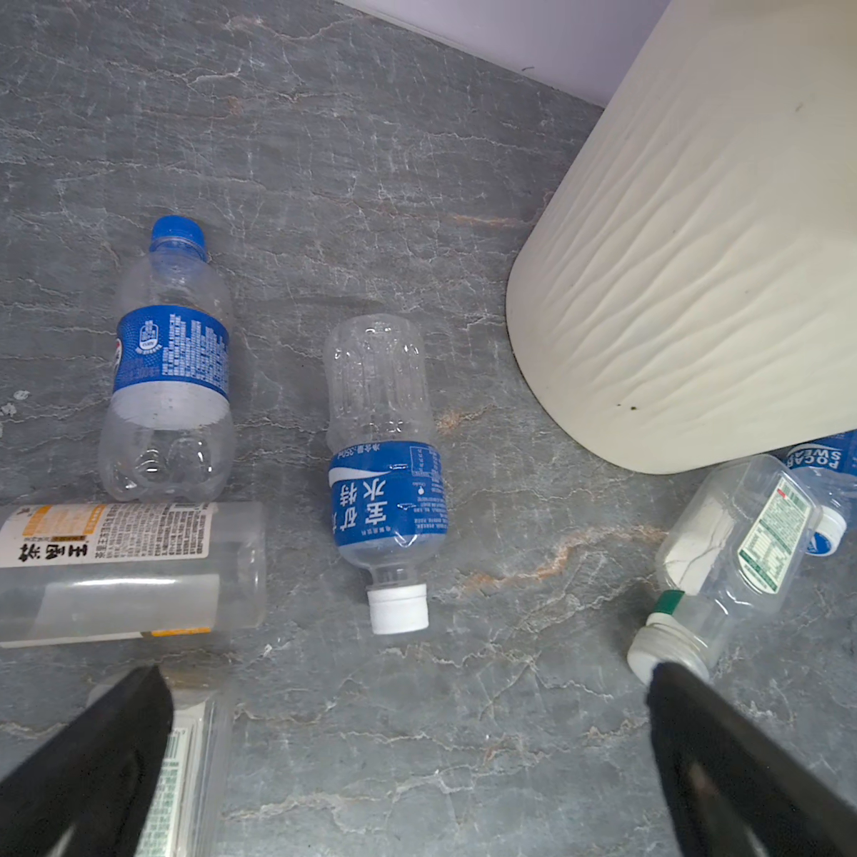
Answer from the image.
(1) Tell me the along-axis distance from the gripper's tips to the blue-labelled bottle at 381,433. Use cm.
Solution: 16.5 centimeters.
(2) Does the hand's line of travel pass the blue-labelled bottle at 381,433 at a distance of 2 centimeters or less? True or false?
Solution: False.
